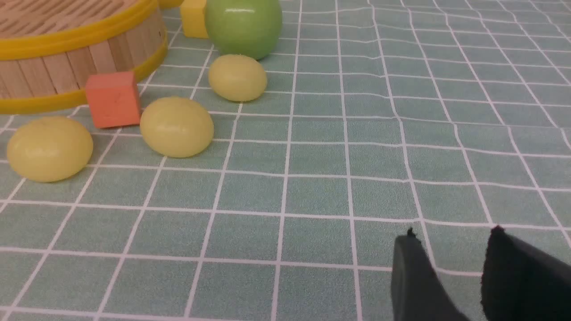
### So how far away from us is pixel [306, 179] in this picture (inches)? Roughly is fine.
The camera is 12in from pixel [306, 179].

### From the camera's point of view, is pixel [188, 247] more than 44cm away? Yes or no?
No.

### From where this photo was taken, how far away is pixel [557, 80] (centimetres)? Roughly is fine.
Close to 42cm.

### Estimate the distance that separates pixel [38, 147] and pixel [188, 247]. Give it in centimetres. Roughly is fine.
14cm

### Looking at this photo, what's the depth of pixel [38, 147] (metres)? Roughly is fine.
It's roughly 0.29m from the lens.

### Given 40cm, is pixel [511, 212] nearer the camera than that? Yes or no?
Yes.

